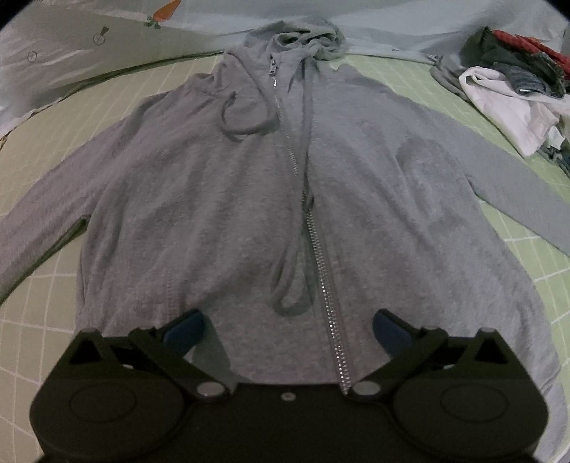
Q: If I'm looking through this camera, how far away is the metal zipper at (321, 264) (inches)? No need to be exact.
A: Approximately 7 in.
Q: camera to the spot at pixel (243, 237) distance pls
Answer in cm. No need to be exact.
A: The depth is 18 cm.
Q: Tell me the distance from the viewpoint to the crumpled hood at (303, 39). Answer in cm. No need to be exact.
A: 33 cm, roughly.
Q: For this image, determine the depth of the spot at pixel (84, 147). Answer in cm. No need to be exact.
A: Somewhere near 24 cm.
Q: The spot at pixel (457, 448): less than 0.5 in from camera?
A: No.
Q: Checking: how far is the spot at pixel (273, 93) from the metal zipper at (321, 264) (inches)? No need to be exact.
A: Just about 9 in.
